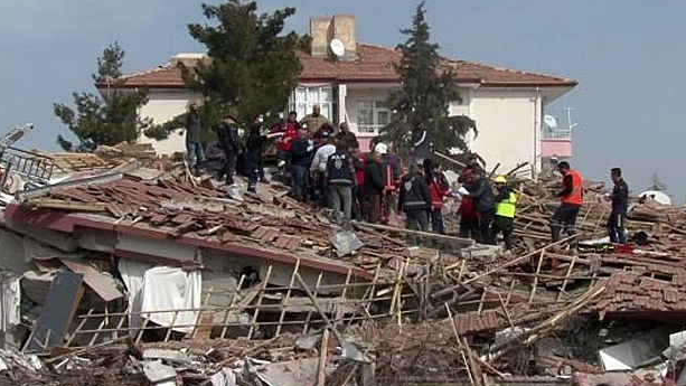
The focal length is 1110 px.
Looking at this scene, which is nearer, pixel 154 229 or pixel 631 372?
pixel 631 372

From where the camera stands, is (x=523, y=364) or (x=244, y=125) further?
(x=244, y=125)

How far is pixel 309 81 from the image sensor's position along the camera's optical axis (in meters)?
48.0

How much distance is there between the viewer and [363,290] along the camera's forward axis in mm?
18109

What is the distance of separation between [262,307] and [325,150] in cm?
565

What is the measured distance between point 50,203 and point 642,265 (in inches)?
397

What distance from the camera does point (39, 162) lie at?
23.2 metres

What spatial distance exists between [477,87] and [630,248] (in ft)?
98.0

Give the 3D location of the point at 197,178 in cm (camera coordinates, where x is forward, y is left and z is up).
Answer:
(2350, 308, 31)

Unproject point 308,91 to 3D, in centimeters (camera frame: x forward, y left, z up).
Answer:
(4825, 151, 443)

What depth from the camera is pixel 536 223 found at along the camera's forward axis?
23.7 m

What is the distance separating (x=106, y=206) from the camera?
64.5ft

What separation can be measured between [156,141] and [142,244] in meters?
23.0

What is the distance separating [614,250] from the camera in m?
19.6

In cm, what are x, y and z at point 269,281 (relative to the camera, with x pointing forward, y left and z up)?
(1855, 124, -148)

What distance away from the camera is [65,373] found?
50.8ft

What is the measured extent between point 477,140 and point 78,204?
105 feet

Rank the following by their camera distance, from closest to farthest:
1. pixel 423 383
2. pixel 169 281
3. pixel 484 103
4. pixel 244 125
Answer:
pixel 423 383 → pixel 169 281 → pixel 244 125 → pixel 484 103

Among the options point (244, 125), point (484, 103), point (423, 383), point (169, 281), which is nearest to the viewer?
point (423, 383)

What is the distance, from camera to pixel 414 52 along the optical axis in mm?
41832

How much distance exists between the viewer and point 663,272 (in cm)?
1791

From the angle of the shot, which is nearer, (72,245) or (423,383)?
(423,383)

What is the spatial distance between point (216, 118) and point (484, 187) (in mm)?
14816
